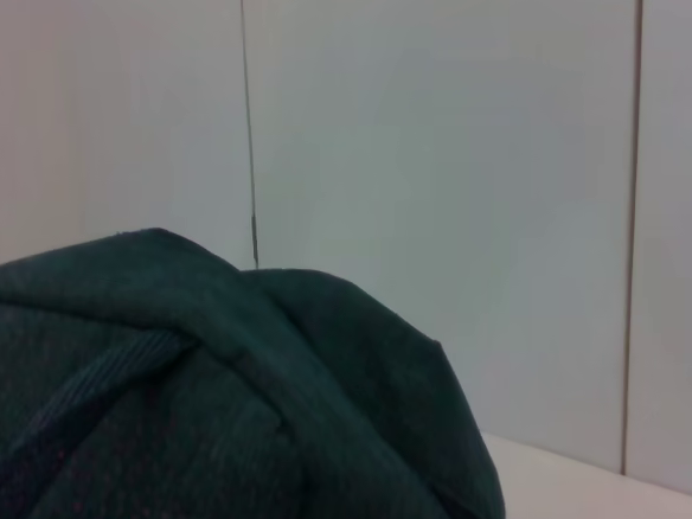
| the surface at (628, 216) to the surface at (626, 399) straight line | 112 millimeters |
| distance from camera to the surface at (626, 399) | 432 millimeters |
| camera depth of the surface at (447, 257) | 505 millimeters |
| 3D dist the surface at (572, 340) to the surface at (450, 180) | 134 millimeters |
| depth reading for the surface at (450, 180) | 492 millimeters |
